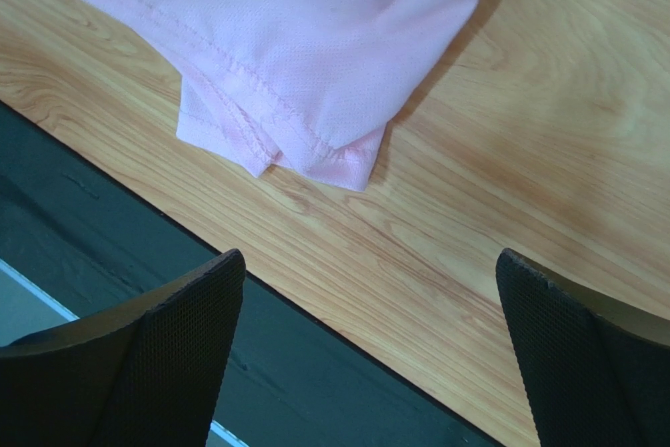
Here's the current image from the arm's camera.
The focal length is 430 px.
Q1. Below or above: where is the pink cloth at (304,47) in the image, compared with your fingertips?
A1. above

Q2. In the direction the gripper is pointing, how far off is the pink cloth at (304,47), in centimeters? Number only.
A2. 9.1

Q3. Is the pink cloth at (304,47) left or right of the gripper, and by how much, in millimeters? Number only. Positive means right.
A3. -30

